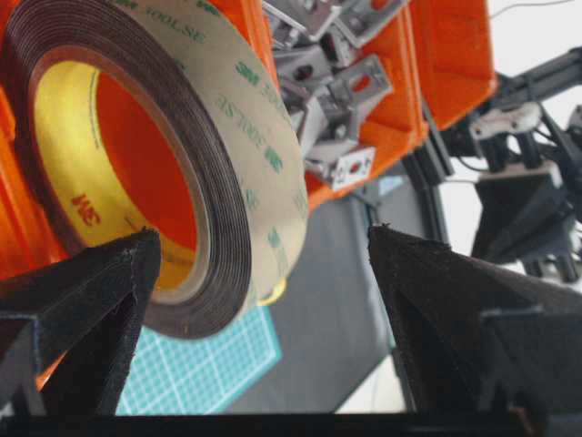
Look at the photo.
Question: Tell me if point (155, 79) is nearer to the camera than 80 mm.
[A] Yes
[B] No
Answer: [B]

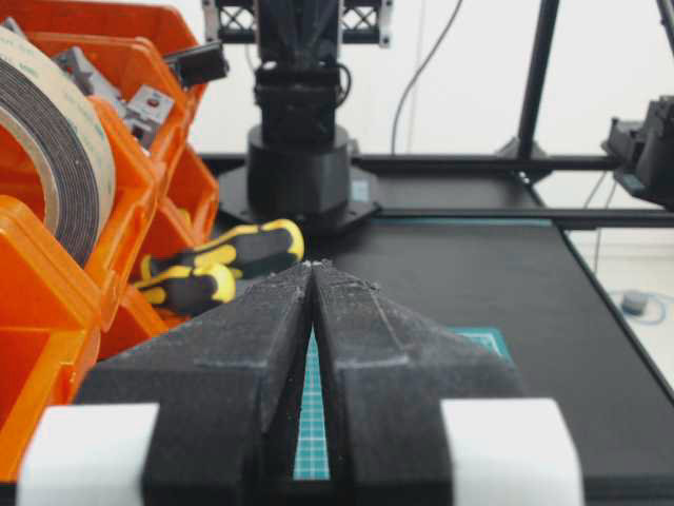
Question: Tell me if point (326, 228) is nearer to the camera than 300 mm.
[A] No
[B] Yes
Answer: [A]

